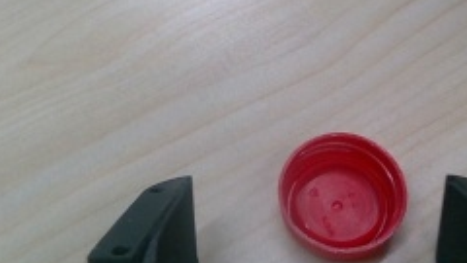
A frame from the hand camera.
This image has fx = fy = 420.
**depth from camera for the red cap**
Around 12 centimeters

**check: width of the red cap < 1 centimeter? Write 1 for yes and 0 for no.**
0

